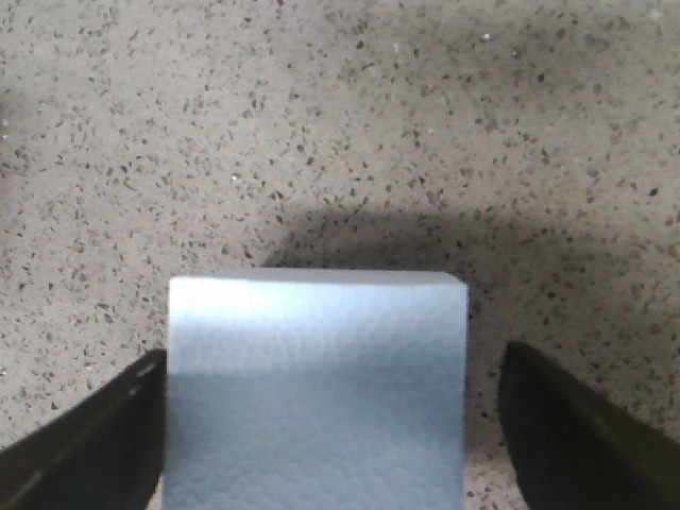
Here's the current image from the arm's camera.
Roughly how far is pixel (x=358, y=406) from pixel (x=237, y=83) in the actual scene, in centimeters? Approximately 11.3 cm.
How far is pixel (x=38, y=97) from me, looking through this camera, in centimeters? Approximately 17.6 cm.
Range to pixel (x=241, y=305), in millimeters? Approximately 100 mm.
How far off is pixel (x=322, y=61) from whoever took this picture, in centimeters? Approximately 16.4 cm.
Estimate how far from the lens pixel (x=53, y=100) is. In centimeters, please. Approximately 17.5 cm.
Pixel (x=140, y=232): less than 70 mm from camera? No.
